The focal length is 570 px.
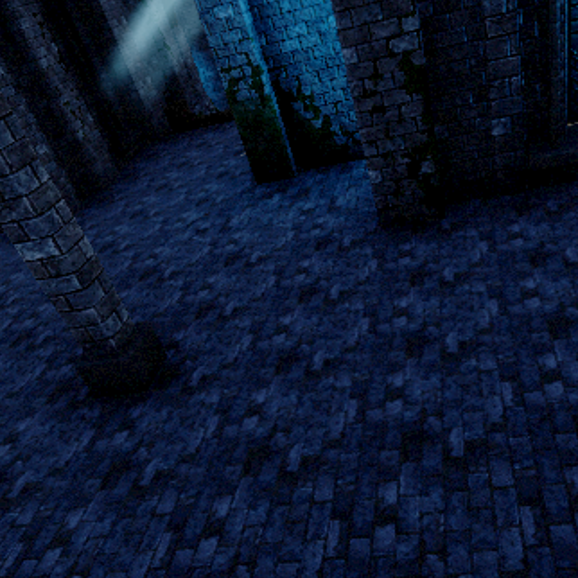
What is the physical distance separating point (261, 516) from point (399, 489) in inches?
47.3

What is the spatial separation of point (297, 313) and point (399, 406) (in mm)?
2487

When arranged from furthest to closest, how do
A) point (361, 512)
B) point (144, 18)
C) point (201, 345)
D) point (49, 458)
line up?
point (144, 18) → point (201, 345) → point (49, 458) → point (361, 512)

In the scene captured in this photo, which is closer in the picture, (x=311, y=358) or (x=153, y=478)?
(x=153, y=478)

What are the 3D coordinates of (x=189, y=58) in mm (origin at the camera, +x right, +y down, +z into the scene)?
(-3142, -7473, 22007)

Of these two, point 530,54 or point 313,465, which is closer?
point 313,465

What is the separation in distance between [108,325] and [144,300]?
99.1 inches

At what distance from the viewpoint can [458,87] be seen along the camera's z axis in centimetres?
830

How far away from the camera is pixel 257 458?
5.32 metres

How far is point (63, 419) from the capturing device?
22.8ft

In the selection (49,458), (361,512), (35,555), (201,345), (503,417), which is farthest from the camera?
(201,345)

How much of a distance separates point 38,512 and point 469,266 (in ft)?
18.3

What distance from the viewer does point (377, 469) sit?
4725 millimetres

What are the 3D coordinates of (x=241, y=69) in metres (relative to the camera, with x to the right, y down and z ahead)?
(-0.75, -3.80, 11.55)

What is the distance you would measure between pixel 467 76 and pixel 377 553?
21.8 ft

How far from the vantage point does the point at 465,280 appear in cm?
699

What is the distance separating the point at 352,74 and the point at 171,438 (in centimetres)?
517

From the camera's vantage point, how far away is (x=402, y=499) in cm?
435

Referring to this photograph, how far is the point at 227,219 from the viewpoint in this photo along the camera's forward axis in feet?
37.3

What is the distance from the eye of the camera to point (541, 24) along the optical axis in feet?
25.4

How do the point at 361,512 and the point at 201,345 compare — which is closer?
the point at 361,512

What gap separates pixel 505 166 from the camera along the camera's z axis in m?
8.57

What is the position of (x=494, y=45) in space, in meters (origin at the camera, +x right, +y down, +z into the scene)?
(2.72, -3.08, 7.91)
